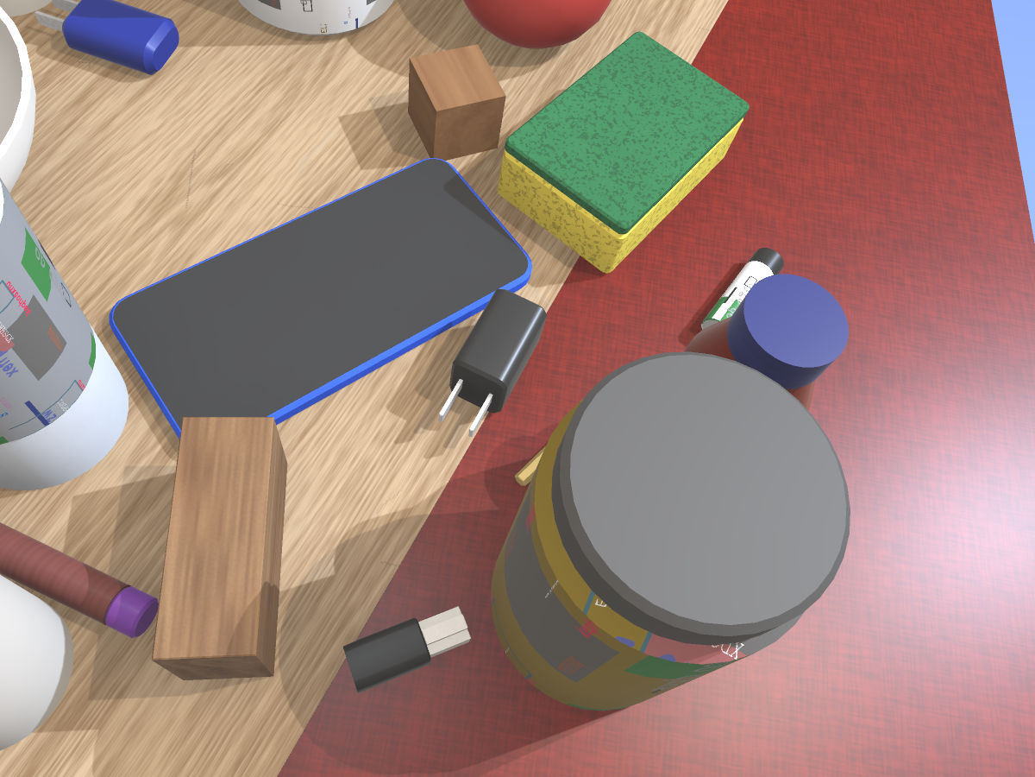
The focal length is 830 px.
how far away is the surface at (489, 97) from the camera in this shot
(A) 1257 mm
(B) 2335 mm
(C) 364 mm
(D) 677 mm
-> (C)
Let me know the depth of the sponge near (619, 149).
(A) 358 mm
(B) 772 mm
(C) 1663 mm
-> (A)
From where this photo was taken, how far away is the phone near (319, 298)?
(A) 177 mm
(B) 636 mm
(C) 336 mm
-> (C)
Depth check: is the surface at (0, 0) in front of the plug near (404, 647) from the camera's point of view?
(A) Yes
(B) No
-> (B)
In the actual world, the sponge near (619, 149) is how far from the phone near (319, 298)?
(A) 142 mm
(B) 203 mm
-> (A)
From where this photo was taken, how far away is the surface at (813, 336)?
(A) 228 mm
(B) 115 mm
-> (A)
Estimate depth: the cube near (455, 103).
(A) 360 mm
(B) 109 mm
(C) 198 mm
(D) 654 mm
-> (A)
